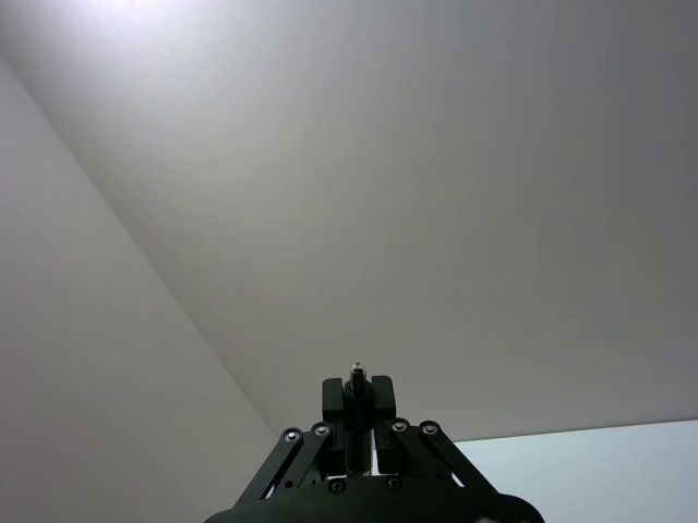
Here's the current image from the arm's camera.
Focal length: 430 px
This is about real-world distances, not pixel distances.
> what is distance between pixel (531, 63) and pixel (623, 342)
about 33.0 cm
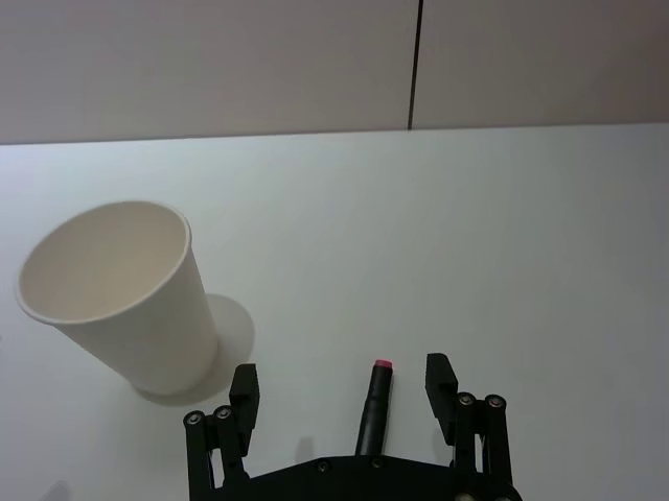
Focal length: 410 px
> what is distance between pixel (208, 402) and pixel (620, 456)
about 27.1 cm
